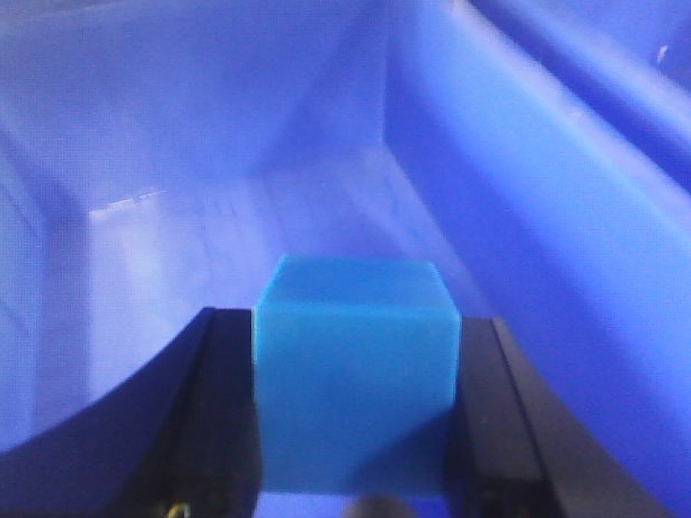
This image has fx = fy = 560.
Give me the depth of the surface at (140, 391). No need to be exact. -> The surface at (140, 391) sits about 8 centimetres away.
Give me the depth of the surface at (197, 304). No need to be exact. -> The surface at (197, 304) sits about 41 centimetres away.
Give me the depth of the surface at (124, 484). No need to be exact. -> The surface at (124, 484) sits about 6 centimetres away.
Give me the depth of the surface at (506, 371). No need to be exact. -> The surface at (506, 371) sits about 9 centimetres away.
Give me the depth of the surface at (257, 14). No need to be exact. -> The surface at (257, 14) sits about 40 centimetres away.
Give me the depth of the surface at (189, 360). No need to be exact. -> The surface at (189, 360) sits about 9 centimetres away.
